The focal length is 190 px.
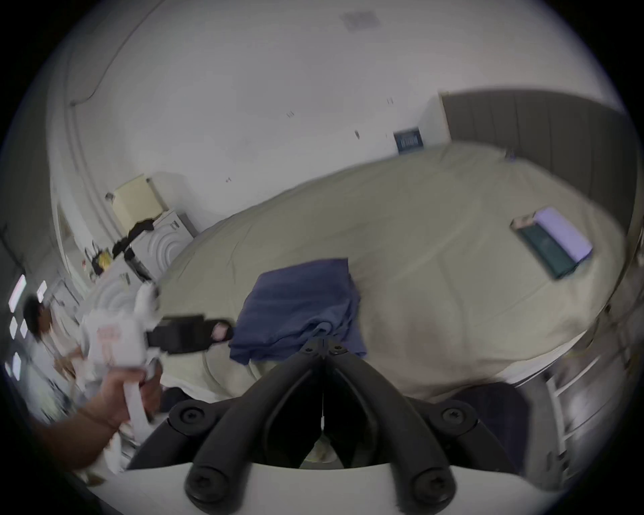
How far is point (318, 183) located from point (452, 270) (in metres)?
0.857

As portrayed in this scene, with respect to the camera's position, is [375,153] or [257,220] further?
[375,153]

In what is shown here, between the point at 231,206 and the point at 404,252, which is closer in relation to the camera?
the point at 404,252

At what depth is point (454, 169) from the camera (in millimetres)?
494

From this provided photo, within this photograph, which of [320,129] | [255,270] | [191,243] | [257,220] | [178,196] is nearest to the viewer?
[255,270]

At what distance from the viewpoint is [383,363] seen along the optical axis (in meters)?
0.211

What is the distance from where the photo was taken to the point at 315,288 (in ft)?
1.009

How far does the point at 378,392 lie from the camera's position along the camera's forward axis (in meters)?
0.056

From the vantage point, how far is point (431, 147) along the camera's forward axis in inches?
31.66

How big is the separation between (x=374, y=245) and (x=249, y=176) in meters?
1.203

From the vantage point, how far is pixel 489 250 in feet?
0.822

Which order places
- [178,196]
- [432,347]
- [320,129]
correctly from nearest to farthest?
[432,347], [320,129], [178,196]

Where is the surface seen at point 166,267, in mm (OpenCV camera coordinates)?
(-1200, 77, 1153)

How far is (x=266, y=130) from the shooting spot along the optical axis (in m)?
1.034

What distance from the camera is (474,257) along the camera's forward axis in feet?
0.845

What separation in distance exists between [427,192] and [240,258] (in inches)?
24.42

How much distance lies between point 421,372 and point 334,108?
128.0 cm

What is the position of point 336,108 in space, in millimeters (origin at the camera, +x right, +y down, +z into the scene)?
(90, -906, 920)

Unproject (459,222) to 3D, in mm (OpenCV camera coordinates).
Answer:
(287, -74, 329)

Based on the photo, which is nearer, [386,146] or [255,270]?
[255,270]

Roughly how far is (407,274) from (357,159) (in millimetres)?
1048

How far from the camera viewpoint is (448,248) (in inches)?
11.70

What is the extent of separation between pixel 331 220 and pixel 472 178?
0.451 meters
